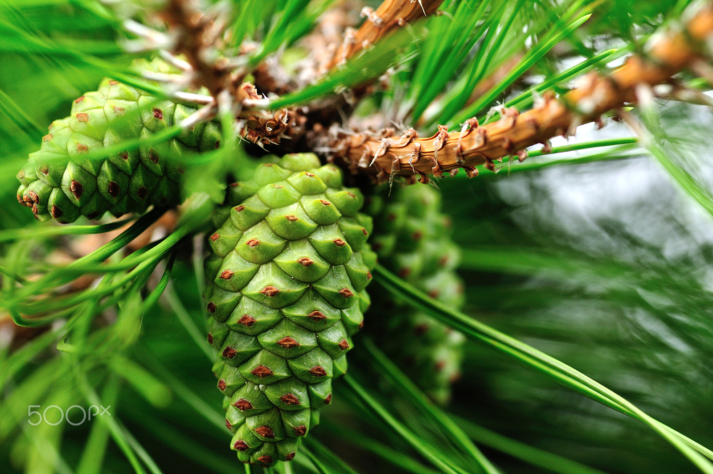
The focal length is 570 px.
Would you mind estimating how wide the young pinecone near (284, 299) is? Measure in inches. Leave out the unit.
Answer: 1.1
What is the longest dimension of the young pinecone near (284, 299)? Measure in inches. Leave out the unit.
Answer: 2.2
